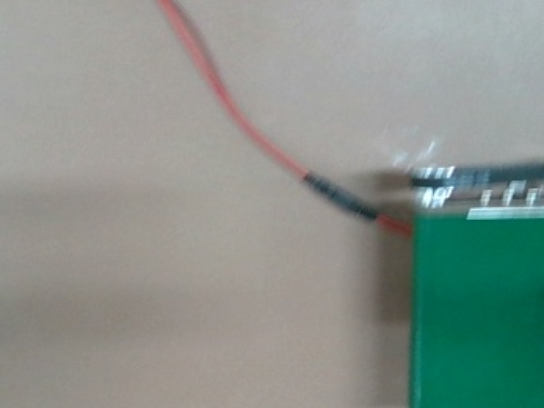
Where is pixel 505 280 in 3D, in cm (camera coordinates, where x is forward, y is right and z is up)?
(40.0, 14.7, -4.8)

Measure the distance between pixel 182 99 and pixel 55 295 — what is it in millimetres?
179

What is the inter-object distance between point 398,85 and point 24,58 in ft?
0.88

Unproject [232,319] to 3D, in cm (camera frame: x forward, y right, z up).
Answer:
(46.7, -3.1, -8.9)

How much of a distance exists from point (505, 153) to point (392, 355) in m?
0.17

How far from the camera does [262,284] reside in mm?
463

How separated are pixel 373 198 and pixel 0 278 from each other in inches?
11.38

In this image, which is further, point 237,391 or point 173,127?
point 237,391

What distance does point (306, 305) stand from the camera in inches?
18.45

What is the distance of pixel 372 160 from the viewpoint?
1.480 feet

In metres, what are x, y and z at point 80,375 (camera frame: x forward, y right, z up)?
(0.467, -0.152, -0.136)

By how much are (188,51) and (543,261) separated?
0.27 m

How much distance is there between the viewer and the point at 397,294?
47.1cm

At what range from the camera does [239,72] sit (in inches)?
17.05

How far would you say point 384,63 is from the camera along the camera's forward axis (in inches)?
17.27

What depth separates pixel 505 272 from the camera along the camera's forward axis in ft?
1.31

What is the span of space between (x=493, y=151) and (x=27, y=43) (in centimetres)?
34.4

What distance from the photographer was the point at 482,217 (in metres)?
0.39

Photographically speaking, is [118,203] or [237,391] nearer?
[118,203]

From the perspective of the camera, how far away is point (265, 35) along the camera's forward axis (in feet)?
1.41
